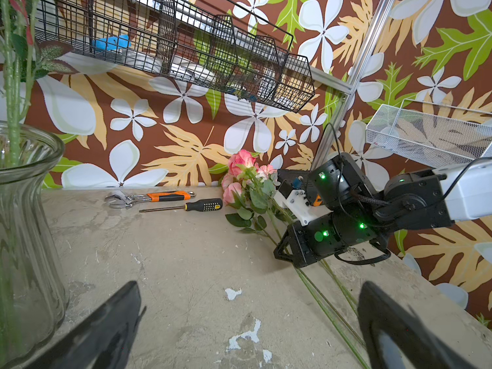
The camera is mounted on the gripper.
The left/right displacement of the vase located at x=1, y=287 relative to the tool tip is 22.2 cm left.
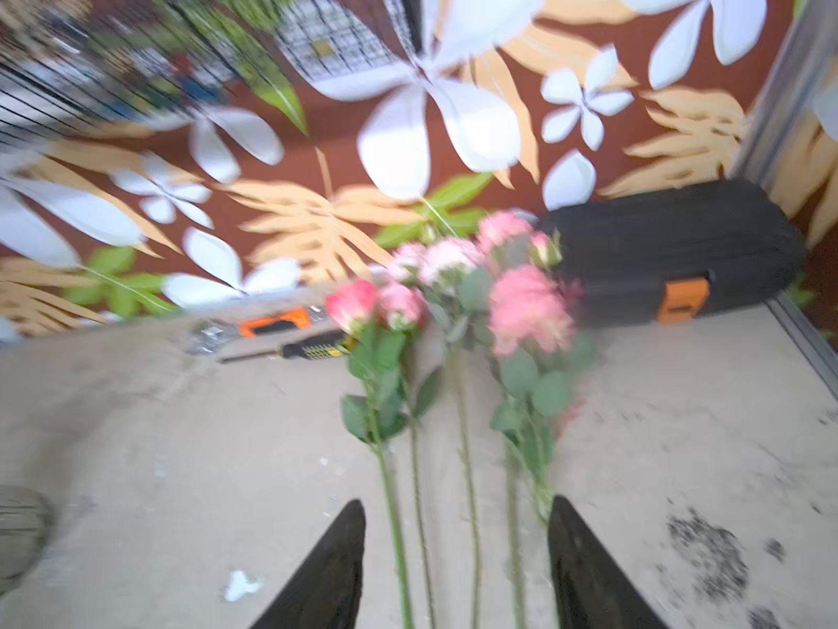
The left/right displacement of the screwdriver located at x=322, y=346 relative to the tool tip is 16.1 cm left.
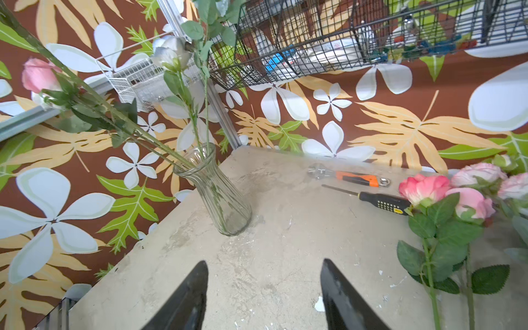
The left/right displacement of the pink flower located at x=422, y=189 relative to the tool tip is 28.0 cm right.
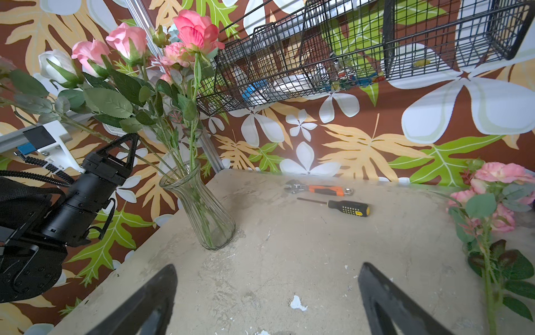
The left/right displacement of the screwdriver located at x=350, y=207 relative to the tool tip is 18.9 cm right.
